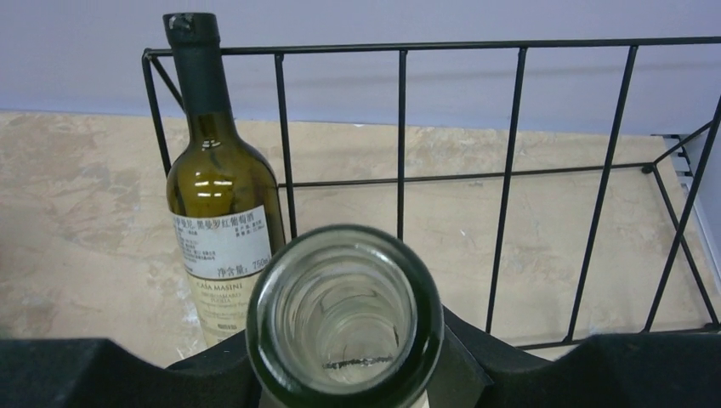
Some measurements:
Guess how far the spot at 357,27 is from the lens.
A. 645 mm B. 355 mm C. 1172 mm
B.
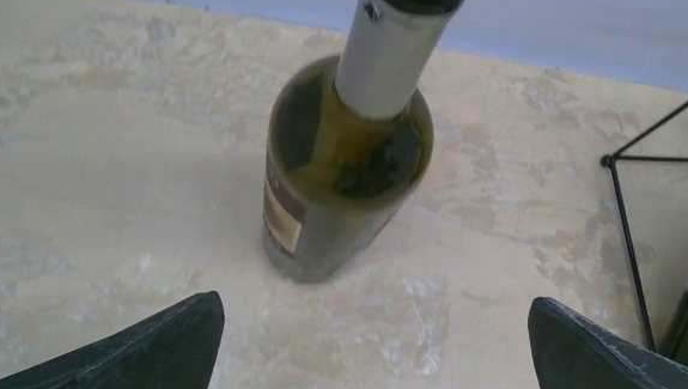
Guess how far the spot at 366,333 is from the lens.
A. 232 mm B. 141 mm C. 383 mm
C.
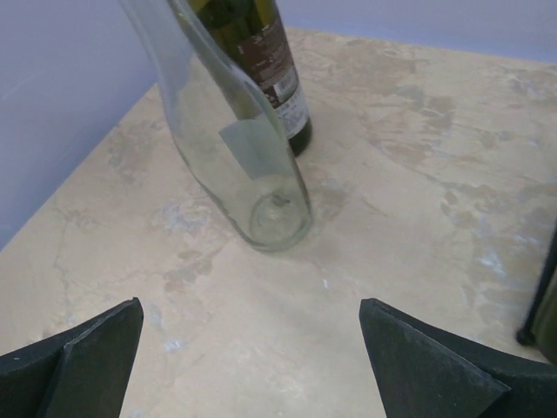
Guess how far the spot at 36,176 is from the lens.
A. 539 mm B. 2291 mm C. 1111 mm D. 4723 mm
A.
